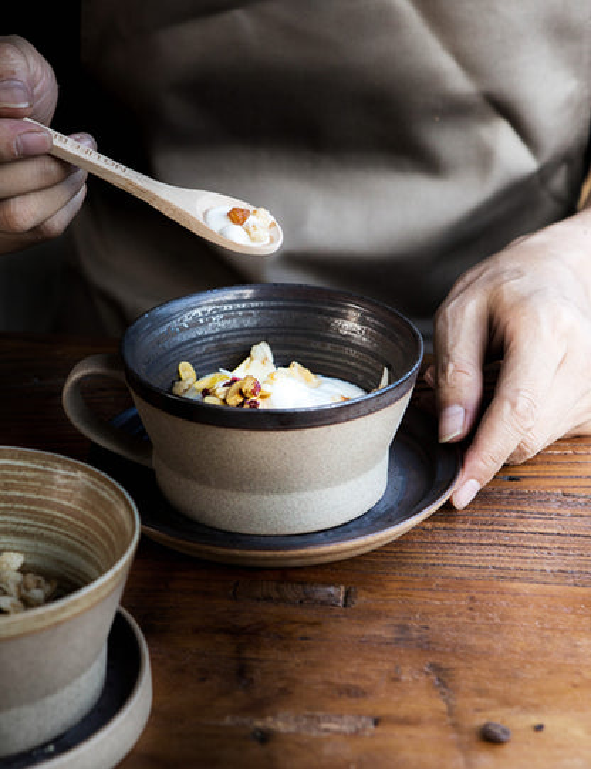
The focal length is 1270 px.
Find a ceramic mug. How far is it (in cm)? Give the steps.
Position in the image: (262, 441)
Edges: (66, 410), (407, 404)
Apparent size = sqrt((407 - 66)^2 + (410 - 404)^2) = 341 px
Actual size: about 13.2 cm
Depth = focal length * actual size / apparent size = 1270 * 13.2 / 341 = 49.2 cm
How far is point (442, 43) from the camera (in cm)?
64.7
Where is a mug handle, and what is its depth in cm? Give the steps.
Position in the image: (93, 418)
Edges: (77, 363), (147, 466)
Apparent size = sqrt((147 - 77)^2 + (466 - 363)^2) = 125 px
Actual size: about 5.1 cm
Depth = focal length * actual size / apparent size = 1270 * 5.1 / 125 = 51.8 cm
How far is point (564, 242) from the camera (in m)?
0.612
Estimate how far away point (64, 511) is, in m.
0.423
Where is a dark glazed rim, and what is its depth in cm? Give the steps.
Position in the image: (266, 414)
Edges: (124, 360), (419, 363)
Apparent size = sqrt((419 - 124)^2 + (363 - 360)^2) = 295 px
Actual size: about 11.0 cm
Depth = focal length * actual size / apparent size = 1270 * 11.0 / 295 = 47.4 cm
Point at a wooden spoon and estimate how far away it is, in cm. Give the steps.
Position in the image: (164, 195)
Edges: (24, 118), (277, 246)
Apparent size = sqrt((277 - 24)^2 + (246 - 118)^2) = 284 px
Actual size: about 12.4 cm
Depth = focal length * actual size / apparent size = 1270 * 12.4 / 284 = 55.5 cm
